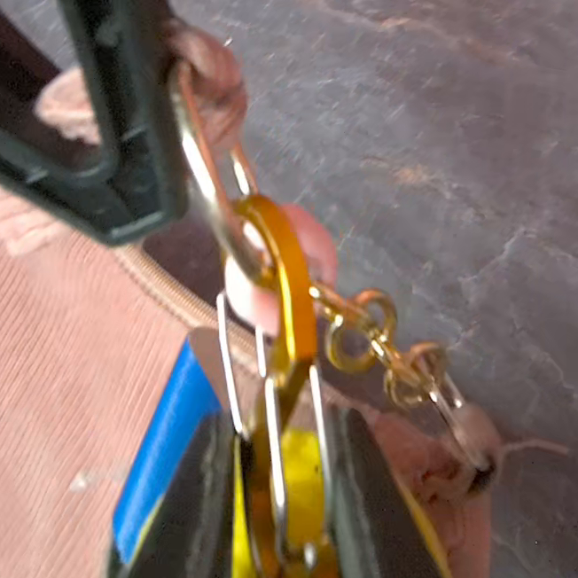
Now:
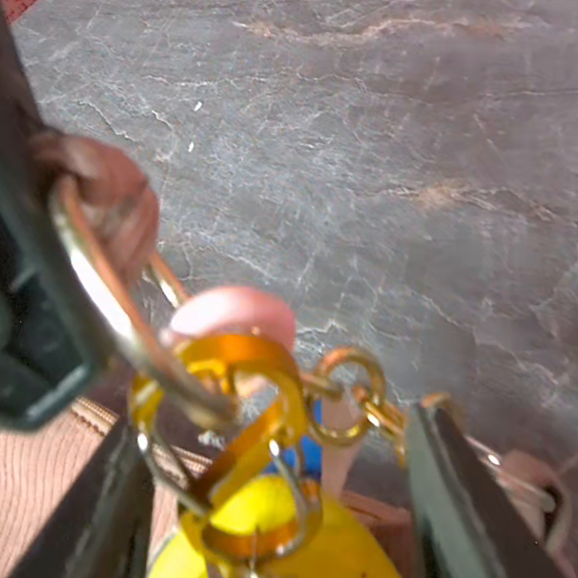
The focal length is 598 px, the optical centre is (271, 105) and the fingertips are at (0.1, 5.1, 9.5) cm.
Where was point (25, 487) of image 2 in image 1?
[58, 286]
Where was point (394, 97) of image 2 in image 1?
[395, 86]
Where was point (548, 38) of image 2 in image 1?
[531, 76]
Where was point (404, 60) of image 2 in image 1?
[411, 57]
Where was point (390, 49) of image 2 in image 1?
[402, 43]
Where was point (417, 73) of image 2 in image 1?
[419, 71]
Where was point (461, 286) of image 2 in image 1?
[411, 249]
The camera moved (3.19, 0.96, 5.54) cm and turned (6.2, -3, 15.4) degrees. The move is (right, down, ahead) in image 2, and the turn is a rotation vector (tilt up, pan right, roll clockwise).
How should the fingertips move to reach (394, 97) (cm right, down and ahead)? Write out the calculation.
Same point in image 1: (395, 86)
Lens distortion: small
With the camera's turn undone = (395, 86) rotated by (-6.2, 3, -15.4) degrees = (427, 113)
Shift in x = 427 - 394 = 33 px
Pixels from centre = 427 - 271 = 156 px
Depth = (focal length * move right - pixels from centre * move ahead) / shift = (598 * 3.19 - 156 * 5.54) / 33 = (1907.62 - 864.24) / 33 = 1043.38 / 33 = 31.6 cm
Right of the camera = (x - centre x) * depth / focal length = (394 - 271) * 31.6 / 598 = 6.5 cm
Down from the camera = (y - centre y) * depth / focal length = (97 - 105) * 31.6 / 598 = -0.4 cm
Offset = (right, down, depth) - fingertips = (6.5, -0.4, 31.6) - (0.1, 5.1, 9.5) = (6.4, -5.5, 22.1) cm
Would closing now pinch that exact spot? no
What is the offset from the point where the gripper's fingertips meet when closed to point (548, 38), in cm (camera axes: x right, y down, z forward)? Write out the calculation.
Same point in image 1: (531, 76)
Lens distortion: small, but non-square pixels can throw off triangulation
Depth ~ 30.5 cm
Right of the camera ~ 14.1 cm
Down from the camera ~ -3.2 cm
Offset = (right, down, depth) - fingertips = (14.1, -3.2, 30.5) - (0.1, 5.1, 9.5) = (14.0, -8.3, 21.0) cm
Would closing now pinch that exact spot? no
